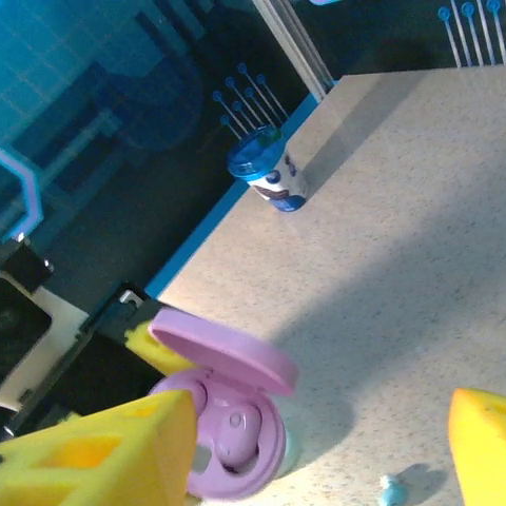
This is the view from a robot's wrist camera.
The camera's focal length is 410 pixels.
In photo terms, if a rope tied to the loose pale blue earbud at pixel (390, 490) is pulled leftwards, does the loose pale blue earbud at pixel (390, 490) move toward the centre or away from the centre? toward the centre
If a tag for the gripper must sit beside it facing the loose pale blue earbud at pixel (390, 490), should it go on the gripper's left or right side? right
